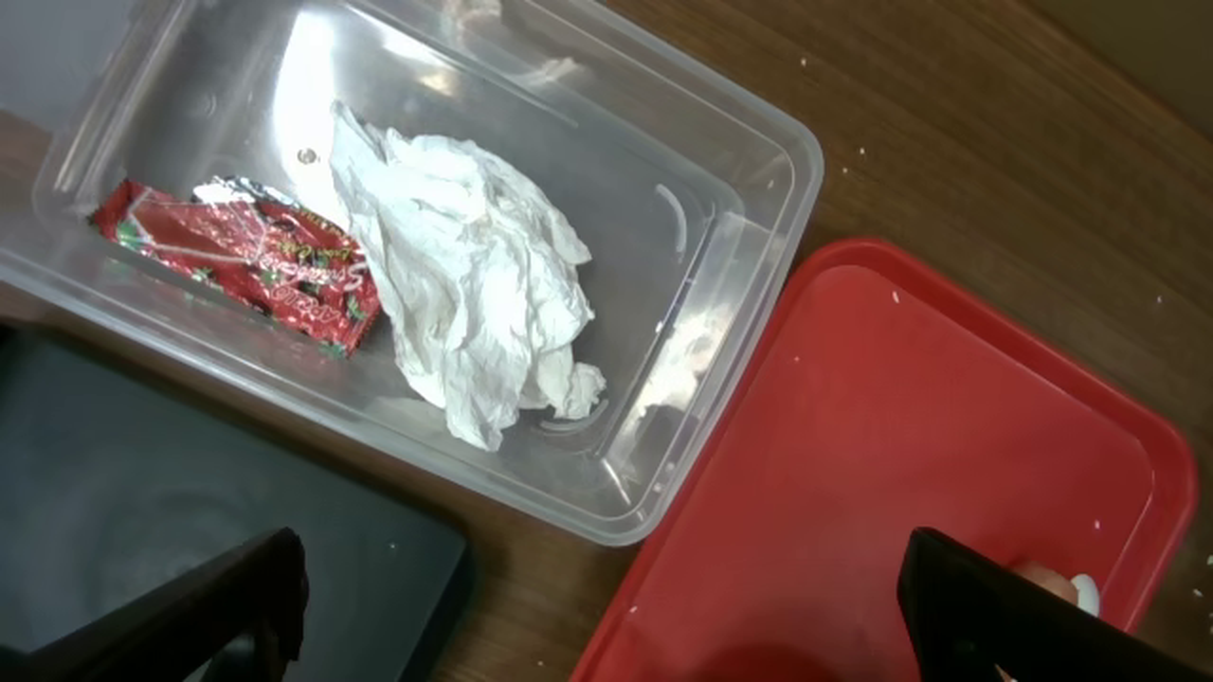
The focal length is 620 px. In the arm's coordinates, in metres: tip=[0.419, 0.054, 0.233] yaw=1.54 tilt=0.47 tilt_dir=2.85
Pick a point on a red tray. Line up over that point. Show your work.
Red tray: pixel (912, 419)
Spot straight below the gripper: (548, 409)
Error right in the image ≈ 0.217 m
Error up in the image ≈ -0.010 m
Image right, in the arm's axes = (cos(yaw), sin(yaw)) = (cos(1.54), sin(1.54)) = (0.031, 1.000)
Image up, in the arm's axes = (-sin(yaw), cos(yaw)) = (-1.000, 0.031)
Move = error right * image right + error up * image up = 0.217 * (0.031, 1.000) + (-0.010) * (-1.000, 0.031) = (0.017, 0.217) m
New position = tip + move = (0.419, 0.054) + (0.017, 0.217) = (0.436, 0.271) m
Distance to move = sqrt(0.017^2 + 0.217^2) = 0.218 m
Lined up before the move (within 0.02 m)? 0.218 >= 0.02, so no
